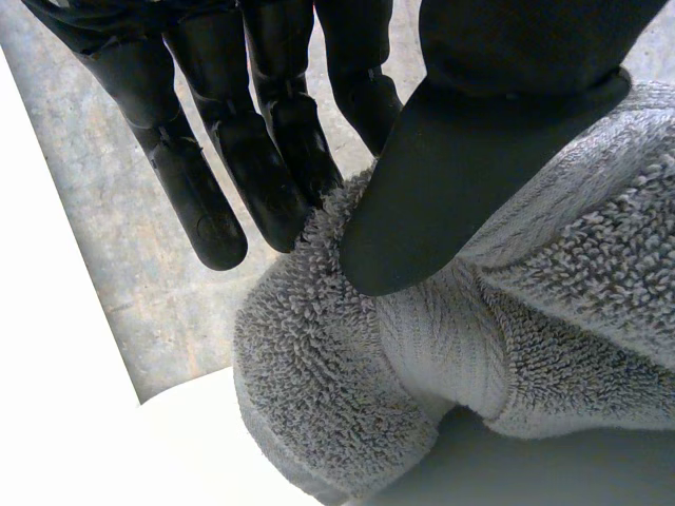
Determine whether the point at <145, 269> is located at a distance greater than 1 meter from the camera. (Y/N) N
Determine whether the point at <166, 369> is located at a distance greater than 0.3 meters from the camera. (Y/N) Y
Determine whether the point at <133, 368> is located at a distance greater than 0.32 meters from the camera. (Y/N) Y
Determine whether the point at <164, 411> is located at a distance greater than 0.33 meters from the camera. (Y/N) Y
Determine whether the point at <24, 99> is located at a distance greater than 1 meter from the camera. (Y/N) N
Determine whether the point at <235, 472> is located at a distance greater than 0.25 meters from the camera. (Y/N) Y
